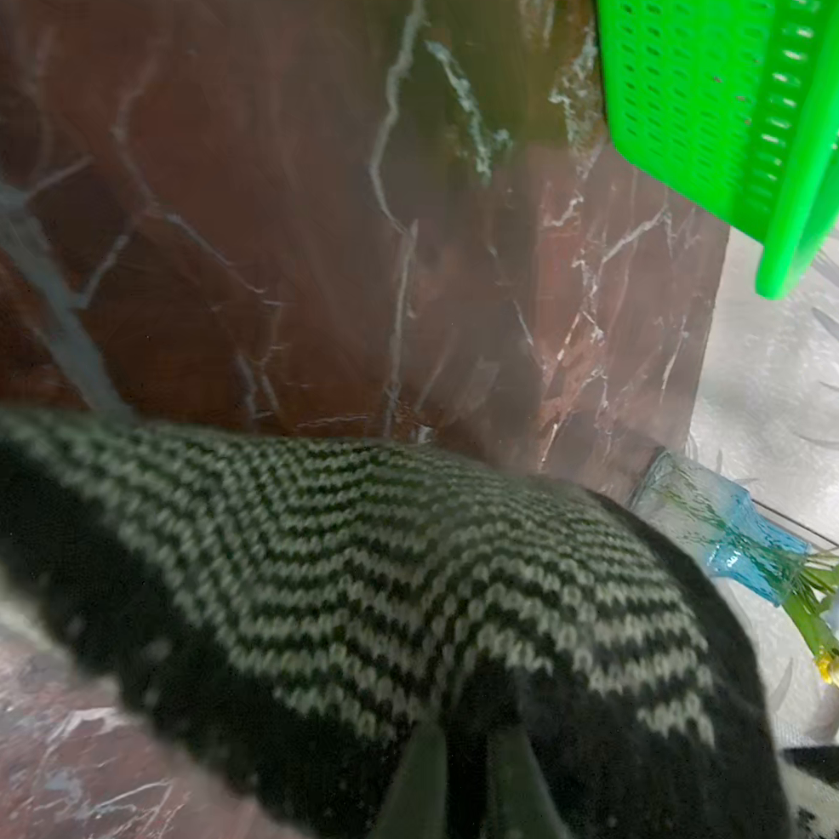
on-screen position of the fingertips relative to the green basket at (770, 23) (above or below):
below
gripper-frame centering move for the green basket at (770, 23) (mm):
83 to the right / 110 up
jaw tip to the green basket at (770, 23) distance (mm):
186
